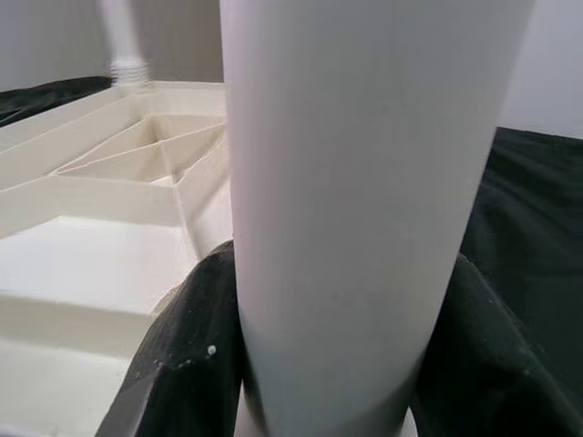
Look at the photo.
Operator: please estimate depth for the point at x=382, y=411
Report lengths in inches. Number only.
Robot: 2.5
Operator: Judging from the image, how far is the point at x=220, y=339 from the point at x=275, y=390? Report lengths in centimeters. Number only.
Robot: 1.4
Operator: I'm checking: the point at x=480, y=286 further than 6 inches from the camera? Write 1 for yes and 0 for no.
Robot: 0
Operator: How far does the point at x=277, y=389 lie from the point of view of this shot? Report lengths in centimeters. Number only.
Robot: 6.2
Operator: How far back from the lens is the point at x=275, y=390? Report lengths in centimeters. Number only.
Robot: 6.2
